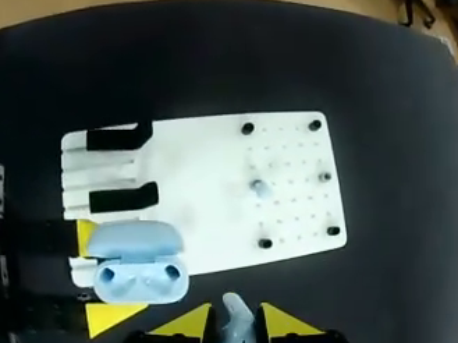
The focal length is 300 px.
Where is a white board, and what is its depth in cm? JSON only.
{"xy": [203, 165], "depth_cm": 29.5}
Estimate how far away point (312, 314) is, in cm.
31.1
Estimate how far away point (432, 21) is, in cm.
143.4
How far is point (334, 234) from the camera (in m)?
0.314
